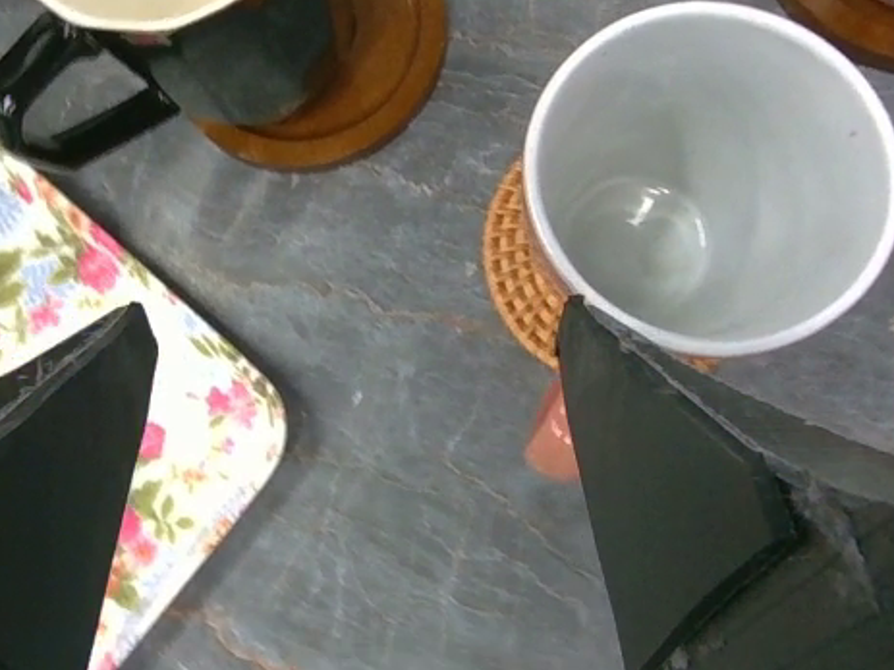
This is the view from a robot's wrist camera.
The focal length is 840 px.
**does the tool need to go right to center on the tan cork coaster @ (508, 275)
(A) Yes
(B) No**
(A) Yes

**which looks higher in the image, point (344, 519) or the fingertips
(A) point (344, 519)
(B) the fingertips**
(B) the fingertips

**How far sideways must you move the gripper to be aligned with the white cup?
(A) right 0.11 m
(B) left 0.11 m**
(A) right 0.11 m

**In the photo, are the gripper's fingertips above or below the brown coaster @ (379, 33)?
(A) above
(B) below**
(B) below

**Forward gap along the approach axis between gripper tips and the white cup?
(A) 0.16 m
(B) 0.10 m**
(B) 0.10 m

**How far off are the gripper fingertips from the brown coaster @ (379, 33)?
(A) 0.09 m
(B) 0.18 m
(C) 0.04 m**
(B) 0.18 m

